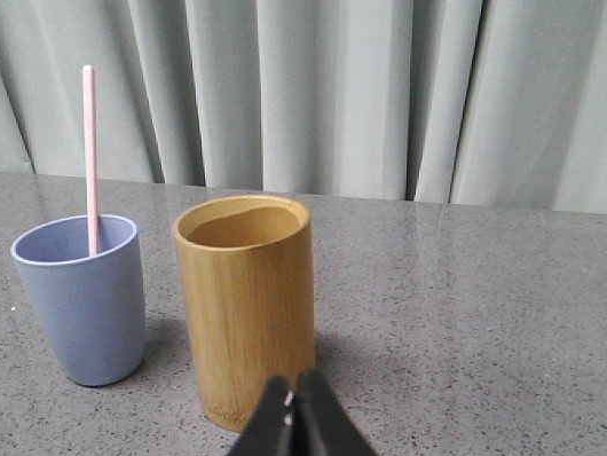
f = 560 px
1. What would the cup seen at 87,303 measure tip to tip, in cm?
~11.8cm
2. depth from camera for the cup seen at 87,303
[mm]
~355mm
